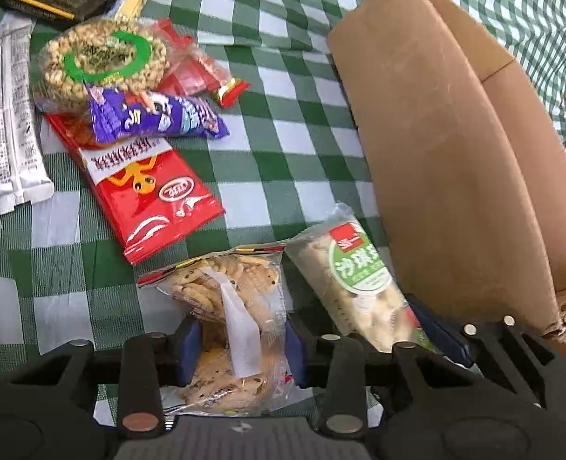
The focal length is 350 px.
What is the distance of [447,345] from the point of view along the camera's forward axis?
0.572 ft

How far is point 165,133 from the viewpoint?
0.583ft

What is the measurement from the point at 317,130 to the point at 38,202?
0.723 ft

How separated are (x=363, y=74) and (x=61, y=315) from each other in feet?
1.018

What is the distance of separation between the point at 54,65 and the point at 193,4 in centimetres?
16.4

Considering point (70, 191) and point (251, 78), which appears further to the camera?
point (251, 78)

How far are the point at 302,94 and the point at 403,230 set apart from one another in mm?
146

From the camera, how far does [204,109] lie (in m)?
0.204

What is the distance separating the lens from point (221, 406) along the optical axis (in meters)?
0.123

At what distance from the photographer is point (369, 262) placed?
195 mm

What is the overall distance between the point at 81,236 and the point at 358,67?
0.922ft

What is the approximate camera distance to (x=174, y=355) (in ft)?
0.294

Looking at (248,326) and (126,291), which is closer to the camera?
(248,326)

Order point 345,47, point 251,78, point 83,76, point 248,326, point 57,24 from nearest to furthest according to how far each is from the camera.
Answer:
1. point 248,326
2. point 83,76
3. point 57,24
4. point 251,78
5. point 345,47

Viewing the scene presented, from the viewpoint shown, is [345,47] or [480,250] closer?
[480,250]

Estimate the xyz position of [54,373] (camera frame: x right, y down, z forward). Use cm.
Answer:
(-5.9, 3.8, 7.0)

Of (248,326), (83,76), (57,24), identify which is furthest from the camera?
(57,24)

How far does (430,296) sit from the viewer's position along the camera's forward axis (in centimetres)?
24.7

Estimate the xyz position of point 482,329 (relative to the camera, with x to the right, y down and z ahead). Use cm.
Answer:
(11.8, 5.6, 17.2)

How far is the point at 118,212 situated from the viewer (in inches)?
6.51

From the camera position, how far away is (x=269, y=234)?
22.5 cm

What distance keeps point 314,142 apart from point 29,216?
8.54 inches

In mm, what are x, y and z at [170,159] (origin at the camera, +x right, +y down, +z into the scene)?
(-65, -41, 192)
